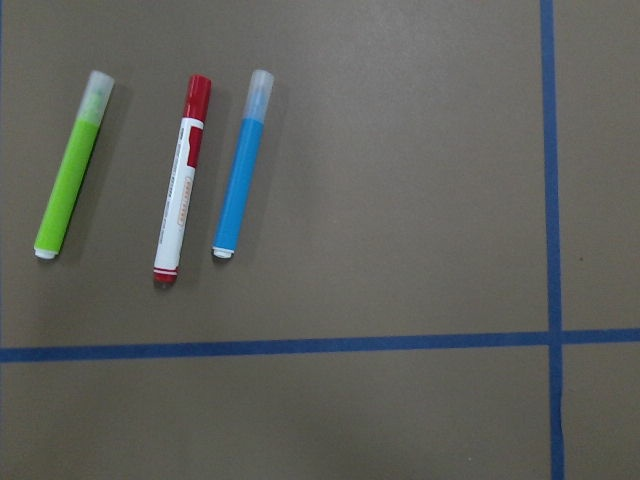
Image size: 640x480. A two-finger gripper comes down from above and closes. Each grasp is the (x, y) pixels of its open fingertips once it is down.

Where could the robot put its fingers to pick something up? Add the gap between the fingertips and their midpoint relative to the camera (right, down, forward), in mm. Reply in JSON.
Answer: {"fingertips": [[157, 174], [210, 183]], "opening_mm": 37, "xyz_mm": [-95, -41, 322]}

